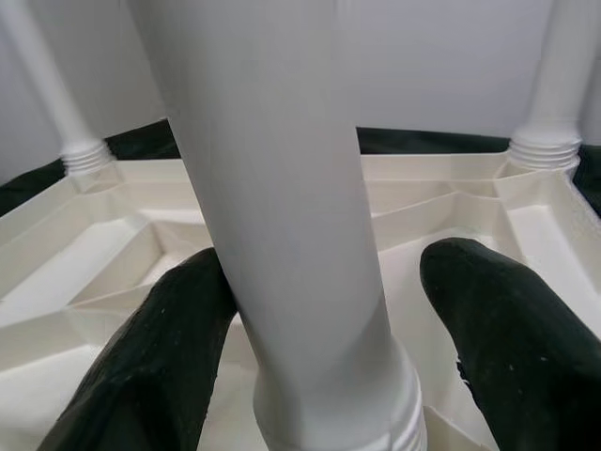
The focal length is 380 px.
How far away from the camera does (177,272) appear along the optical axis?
0.079m

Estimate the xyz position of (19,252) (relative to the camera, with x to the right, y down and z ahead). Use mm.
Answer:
(-239, 26, 320)

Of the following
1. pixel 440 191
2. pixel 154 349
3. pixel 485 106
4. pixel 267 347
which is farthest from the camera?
pixel 485 106

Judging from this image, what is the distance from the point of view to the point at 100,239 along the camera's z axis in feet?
1.109

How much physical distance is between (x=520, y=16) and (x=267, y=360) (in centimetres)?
39.6

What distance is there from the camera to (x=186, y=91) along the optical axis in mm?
67

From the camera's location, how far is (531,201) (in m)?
0.261

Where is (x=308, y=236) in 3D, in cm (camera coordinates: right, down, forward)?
(0.1, 0.3, 7.4)

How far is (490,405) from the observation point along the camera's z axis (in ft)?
0.229

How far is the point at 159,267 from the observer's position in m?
0.299

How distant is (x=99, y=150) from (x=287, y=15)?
16.61 inches

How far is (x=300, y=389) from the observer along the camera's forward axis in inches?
3.39

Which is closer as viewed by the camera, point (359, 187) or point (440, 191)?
point (359, 187)

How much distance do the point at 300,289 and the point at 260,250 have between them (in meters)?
0.012

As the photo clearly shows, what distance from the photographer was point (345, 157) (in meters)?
0.075

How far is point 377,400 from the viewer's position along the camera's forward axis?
0.089 m

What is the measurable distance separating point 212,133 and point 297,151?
0.016 m

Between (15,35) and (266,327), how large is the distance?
423mm

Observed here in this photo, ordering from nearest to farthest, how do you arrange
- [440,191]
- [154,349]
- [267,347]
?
[154,349], [267,347], [440,191]

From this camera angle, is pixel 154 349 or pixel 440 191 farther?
pixel 440 191

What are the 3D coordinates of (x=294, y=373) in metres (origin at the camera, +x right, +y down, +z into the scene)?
(-0.001, 0.034, 0.085)

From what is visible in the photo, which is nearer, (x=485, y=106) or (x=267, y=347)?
(x=267, y=347)

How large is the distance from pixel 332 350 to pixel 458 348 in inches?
1.04
